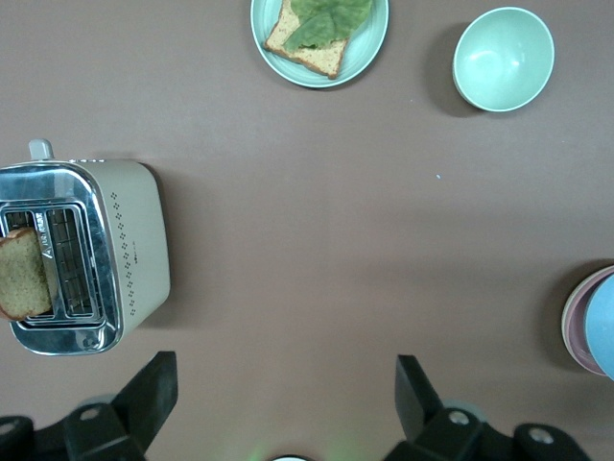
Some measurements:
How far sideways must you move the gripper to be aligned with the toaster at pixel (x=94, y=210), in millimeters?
left by 248
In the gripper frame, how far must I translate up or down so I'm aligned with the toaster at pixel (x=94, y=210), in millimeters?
up by 66
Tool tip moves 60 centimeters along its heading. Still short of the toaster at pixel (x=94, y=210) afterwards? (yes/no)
No
